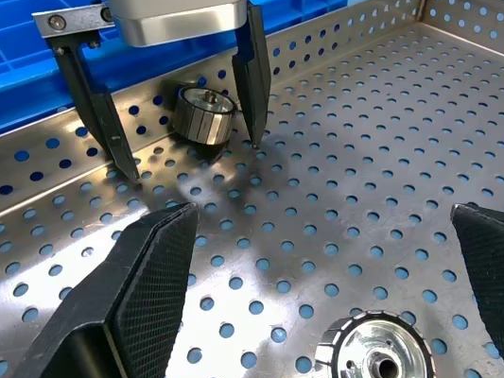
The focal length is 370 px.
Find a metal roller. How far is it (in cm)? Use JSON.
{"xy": [203, 116], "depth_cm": 21.2}
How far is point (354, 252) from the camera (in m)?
0.18
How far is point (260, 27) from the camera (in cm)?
18.8
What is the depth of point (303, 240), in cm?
18.6
